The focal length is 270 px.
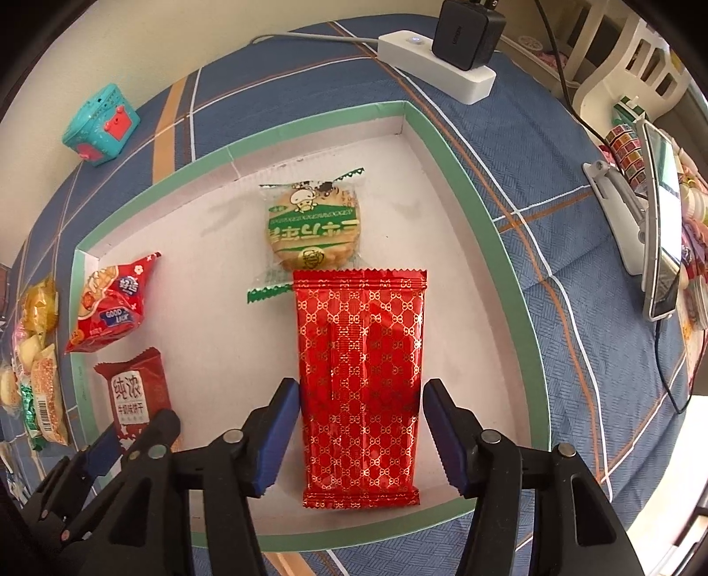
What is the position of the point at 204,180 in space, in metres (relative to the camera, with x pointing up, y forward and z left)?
(0.092, 0.152, 0.108)

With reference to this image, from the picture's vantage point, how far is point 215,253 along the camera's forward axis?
15.2 cm

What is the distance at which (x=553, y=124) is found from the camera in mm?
171

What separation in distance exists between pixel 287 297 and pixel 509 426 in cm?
14.5

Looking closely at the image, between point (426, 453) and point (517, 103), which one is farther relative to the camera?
point (517, 103)

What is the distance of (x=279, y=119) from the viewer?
0.17m

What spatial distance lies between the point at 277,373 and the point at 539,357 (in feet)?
0.44

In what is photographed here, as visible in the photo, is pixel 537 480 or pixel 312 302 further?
pixel 312 302

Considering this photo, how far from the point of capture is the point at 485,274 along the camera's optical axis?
0.14 metres

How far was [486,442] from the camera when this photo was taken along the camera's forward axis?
2.82 inches

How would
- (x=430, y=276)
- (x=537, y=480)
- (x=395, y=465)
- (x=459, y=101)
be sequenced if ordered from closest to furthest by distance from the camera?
(x=537, y=480) < (x=395, y=465) < (x=430, y=276) < (x=459, y=101)

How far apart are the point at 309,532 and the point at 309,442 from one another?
0.06 m

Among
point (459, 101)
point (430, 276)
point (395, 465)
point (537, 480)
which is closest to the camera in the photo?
point (537, 480)

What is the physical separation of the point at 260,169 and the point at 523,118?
23.8cm

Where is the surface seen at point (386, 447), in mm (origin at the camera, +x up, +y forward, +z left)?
(-64, 117, -13)

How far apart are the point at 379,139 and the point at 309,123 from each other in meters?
0.05

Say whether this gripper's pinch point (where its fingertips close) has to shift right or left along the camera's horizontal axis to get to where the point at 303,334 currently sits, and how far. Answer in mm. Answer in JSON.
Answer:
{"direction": "left", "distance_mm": 26}

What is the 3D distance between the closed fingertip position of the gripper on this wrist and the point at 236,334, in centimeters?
7.5

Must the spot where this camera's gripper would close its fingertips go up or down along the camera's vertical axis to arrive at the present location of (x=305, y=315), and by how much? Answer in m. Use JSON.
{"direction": "up", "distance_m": 0.035}

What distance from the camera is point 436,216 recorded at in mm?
151

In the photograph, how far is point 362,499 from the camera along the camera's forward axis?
114mm

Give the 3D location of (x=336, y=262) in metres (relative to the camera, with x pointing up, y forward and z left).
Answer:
(0.024, 0.127, 0.011)

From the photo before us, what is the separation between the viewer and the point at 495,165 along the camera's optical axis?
0.524ft

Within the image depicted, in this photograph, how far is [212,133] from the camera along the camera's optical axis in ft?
0.57

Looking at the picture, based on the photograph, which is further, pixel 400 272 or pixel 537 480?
pixel 400 272

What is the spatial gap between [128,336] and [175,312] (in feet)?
0.17

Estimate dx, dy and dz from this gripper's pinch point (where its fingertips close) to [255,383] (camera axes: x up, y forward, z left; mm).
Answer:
(-2, 9, 57)
